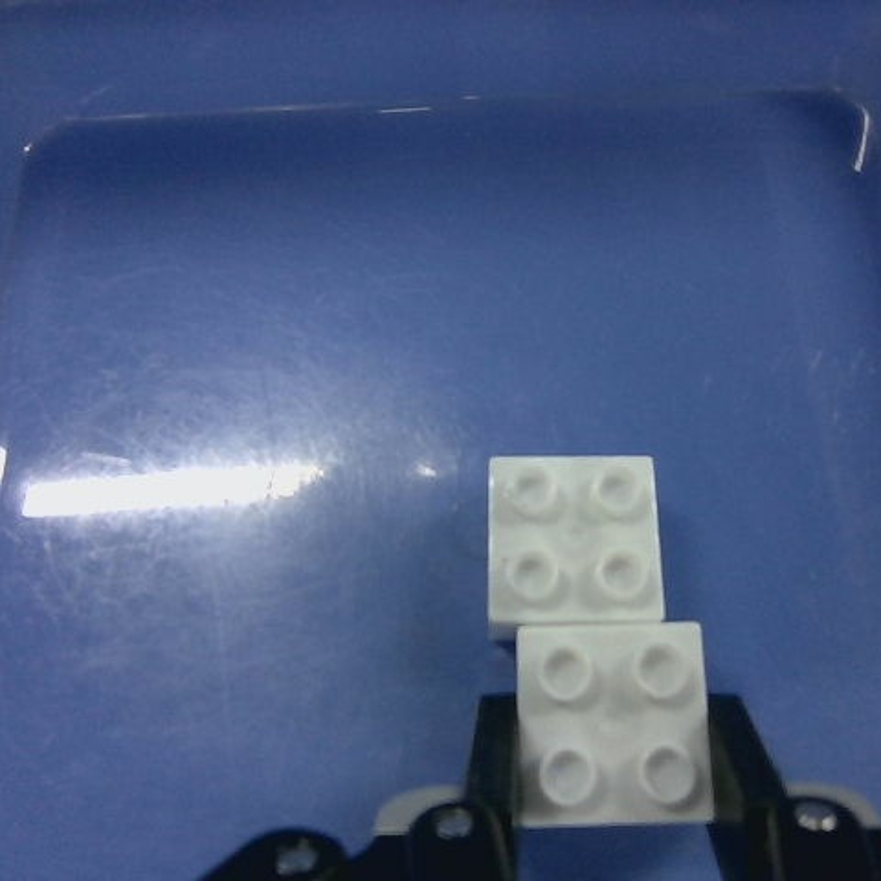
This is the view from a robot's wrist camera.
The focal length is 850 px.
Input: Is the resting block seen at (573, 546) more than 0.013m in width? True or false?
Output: true
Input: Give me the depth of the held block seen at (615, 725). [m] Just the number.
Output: 0.145
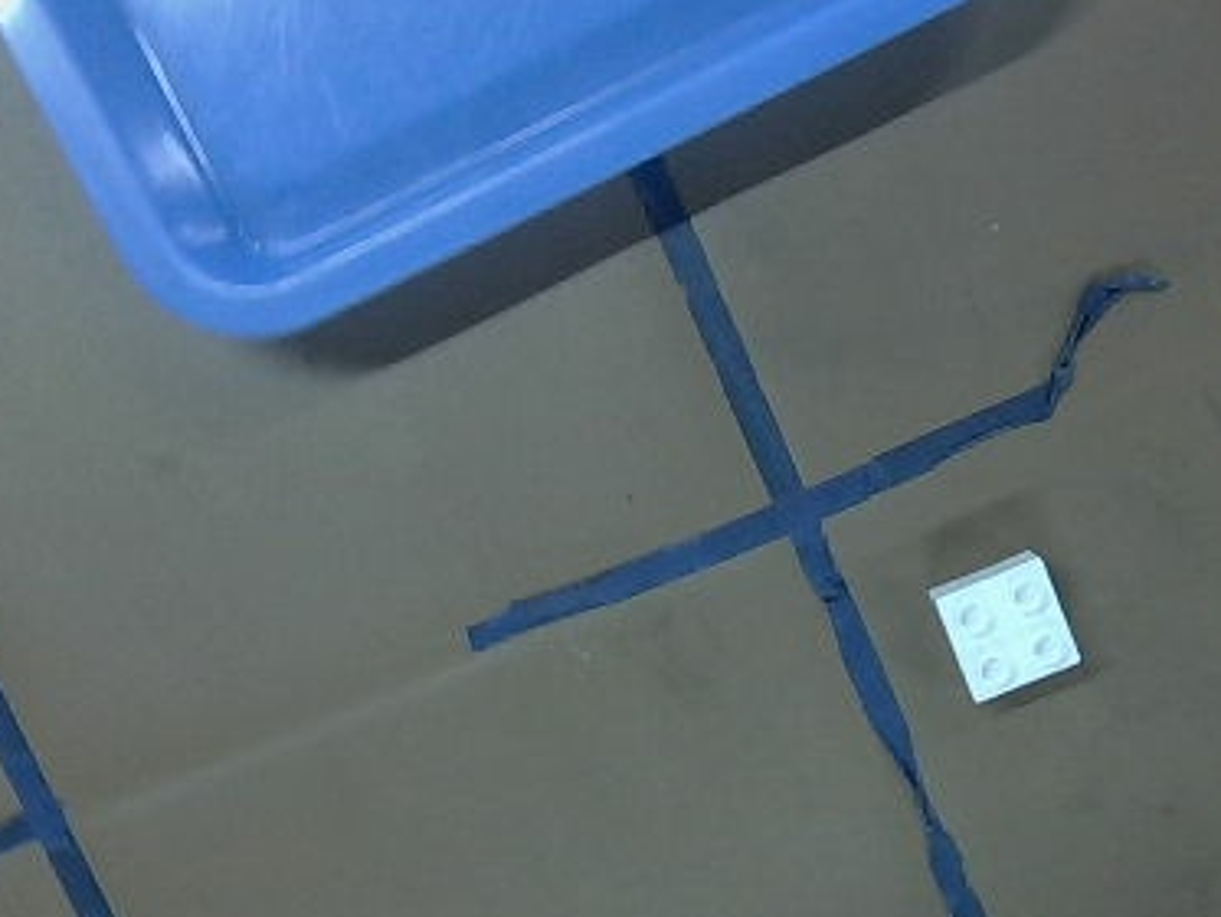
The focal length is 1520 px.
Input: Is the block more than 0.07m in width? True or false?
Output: false
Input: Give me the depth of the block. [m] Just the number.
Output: 0.424
